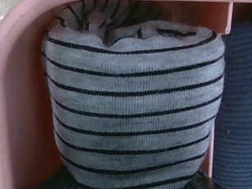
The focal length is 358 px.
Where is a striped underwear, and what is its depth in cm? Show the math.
Position in the image: (134, 113)
Edges: (54, 130), (211, 130)
Span in the image = 211 − 54 = 157 px
True span ≈ 4.4 cm
Distance = focal length × true span / span in the image = 358 × 4.4 / 157 = 10.0 cm
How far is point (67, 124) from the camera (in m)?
0.097
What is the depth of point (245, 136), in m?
0.130
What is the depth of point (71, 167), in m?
0.101
